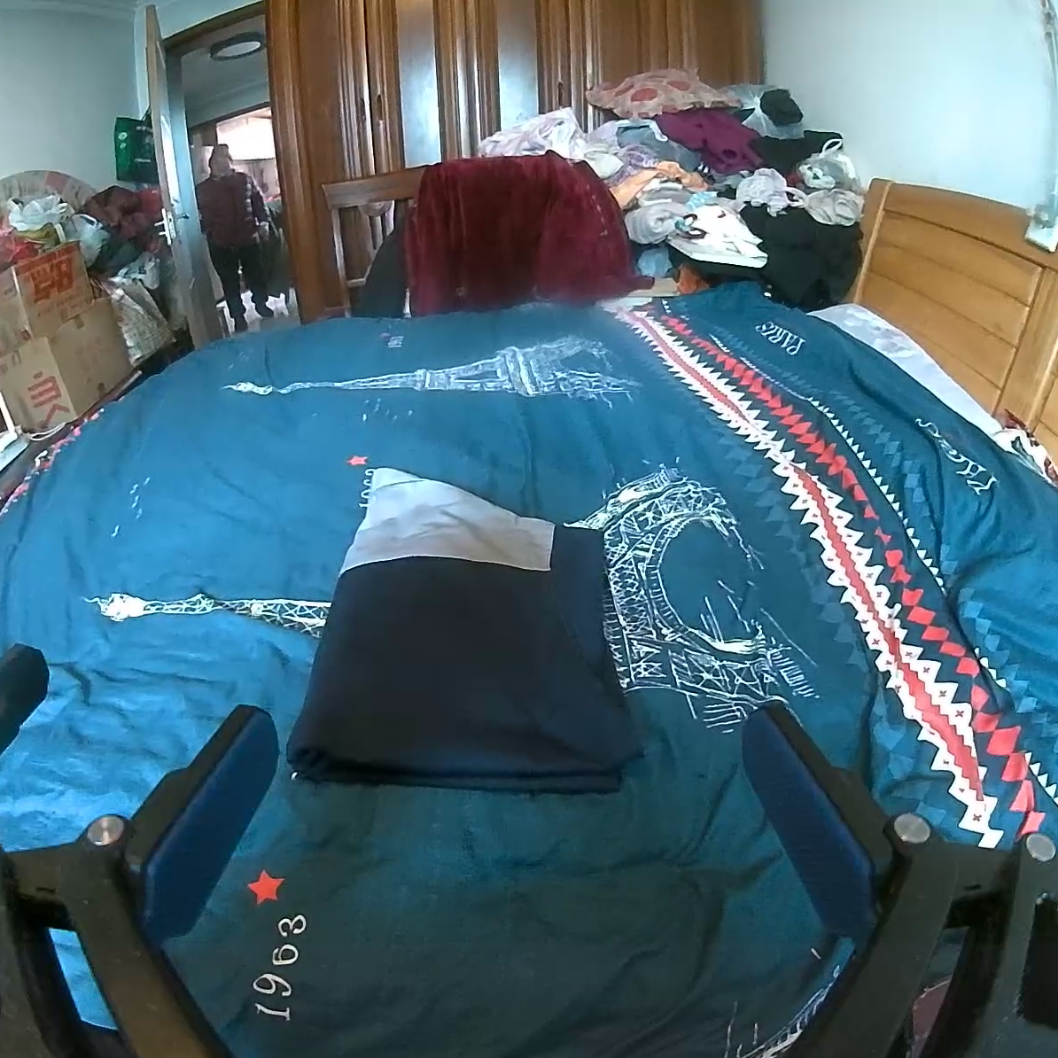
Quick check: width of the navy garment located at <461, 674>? That'd be about 9.7 in.
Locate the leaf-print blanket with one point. I don't see the leaf-print blanket anywhere in the frame.
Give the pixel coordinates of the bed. <159, 639>
